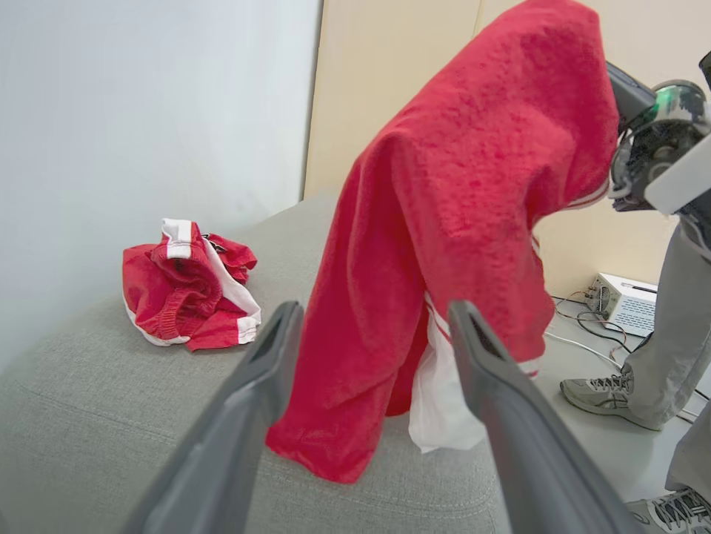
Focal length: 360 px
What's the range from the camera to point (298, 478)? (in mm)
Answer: Depth: 301 mm.
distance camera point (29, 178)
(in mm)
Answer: Maybe 548 mm.
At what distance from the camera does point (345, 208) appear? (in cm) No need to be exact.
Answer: 22 cm from the camera.
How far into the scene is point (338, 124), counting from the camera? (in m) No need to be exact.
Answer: 1.40 m.
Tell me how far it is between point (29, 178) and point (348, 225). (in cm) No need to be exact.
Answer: 60 cm
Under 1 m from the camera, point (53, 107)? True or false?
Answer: true
